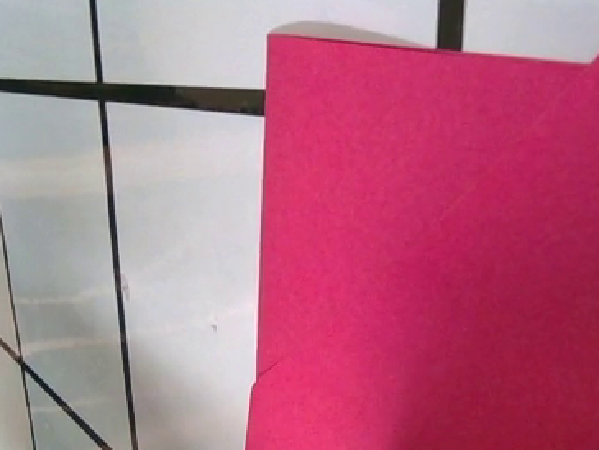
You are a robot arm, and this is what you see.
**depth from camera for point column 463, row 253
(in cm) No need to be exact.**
The depth is 7 cm.

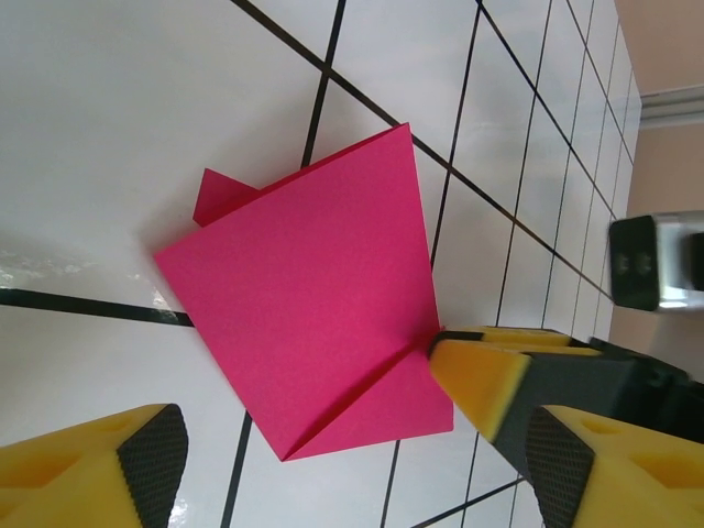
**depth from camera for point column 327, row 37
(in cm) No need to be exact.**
The depth is 16 cm.

